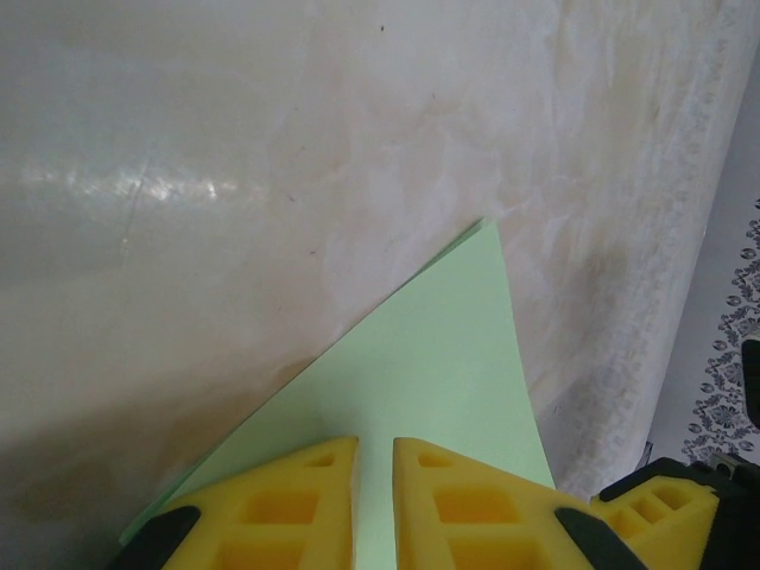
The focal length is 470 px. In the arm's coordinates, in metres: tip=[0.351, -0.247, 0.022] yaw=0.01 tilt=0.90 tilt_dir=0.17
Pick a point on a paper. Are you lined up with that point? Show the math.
Paper: pixel (429, 368)
Spot straight below the gripper: (349, 444)
Offset right in the image ~ 0.028 m
Offset up in the image ~ 0.007 m
Image right, in the arm's axes = (cos(yaw), sin(yaw)) = (cos(0.01), sin(0.01)) = (1.000, 0.010)
Image up, in the arm's axes = (-sin(yaw), cos(yaw)) = (-0.010, 1.000)
Move = offset right * image right + offset up * image up = 0.028 * (1.000, 0.010) + 0.007 * (-0.010, 1.000) = (0.028, 0.007) m
Target = tip + move = (0.351, -0.247) + (0.028, 0.007) = (0.379, -0.240) m
Distance to move = sqrt(0.028**2 + 0.007**2) = 0.029 m
Lined up (within 0.02 m)? 0.029 >= 0.02, so no
